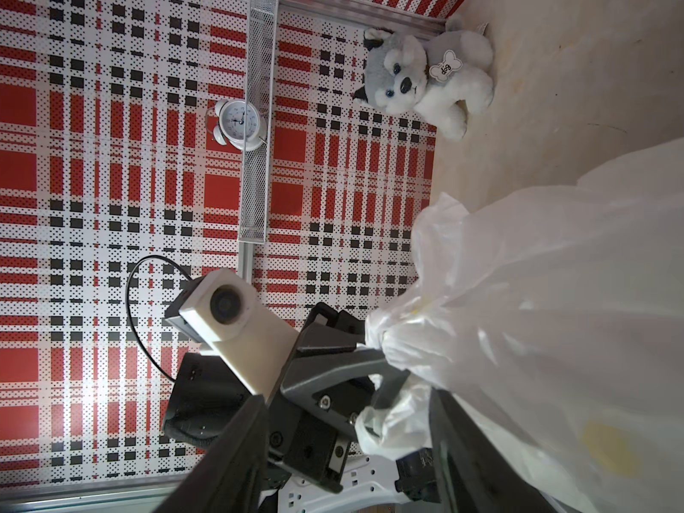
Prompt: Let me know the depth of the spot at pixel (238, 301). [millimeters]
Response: 180

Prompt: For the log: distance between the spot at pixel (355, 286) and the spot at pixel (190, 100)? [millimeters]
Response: 538

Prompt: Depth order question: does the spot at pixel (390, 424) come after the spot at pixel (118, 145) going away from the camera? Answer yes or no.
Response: No.

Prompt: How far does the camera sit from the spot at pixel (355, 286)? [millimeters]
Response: 734

